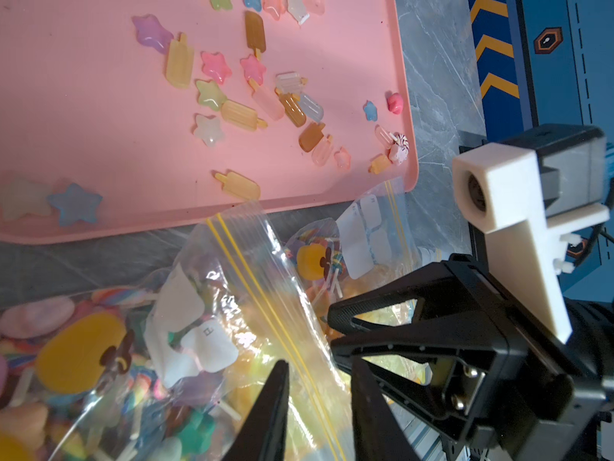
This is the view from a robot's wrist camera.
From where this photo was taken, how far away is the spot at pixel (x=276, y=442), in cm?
7 centimetres.
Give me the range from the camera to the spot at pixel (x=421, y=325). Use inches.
5 inches.
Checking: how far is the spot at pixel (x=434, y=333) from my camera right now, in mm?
124 millimetres.
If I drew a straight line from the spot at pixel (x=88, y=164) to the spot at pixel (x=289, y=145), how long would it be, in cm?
14 centimetres.
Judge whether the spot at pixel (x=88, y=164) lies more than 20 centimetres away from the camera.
No.
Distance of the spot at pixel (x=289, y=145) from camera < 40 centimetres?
Yes.
